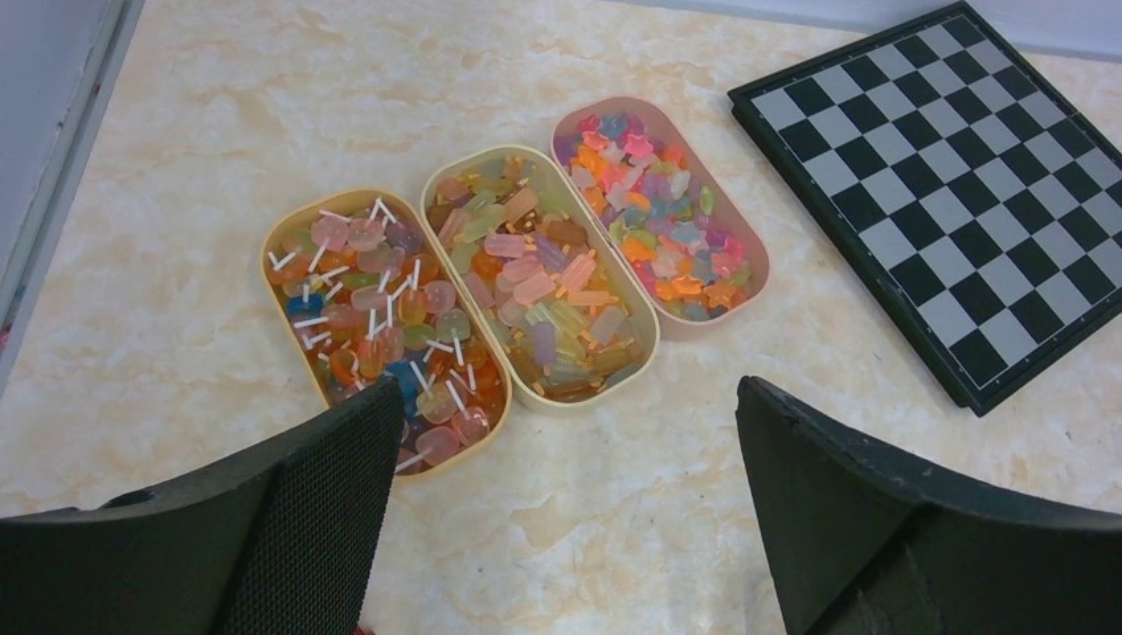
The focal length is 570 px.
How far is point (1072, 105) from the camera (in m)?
0.539
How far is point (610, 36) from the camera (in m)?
0.515
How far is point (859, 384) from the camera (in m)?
0.421
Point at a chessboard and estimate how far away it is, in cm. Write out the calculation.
Pixel: (945, 164)
Endpoints: (856, 42), (1083, 338)
Apparent size = sqrt((1083 - 856)**2 + (338 - 42)**2) = 373 px
Real size ~ 31.5 cm
Depth = focal length * real size / apparent size = 570 * 31.5 / 373 = 48.1 cm
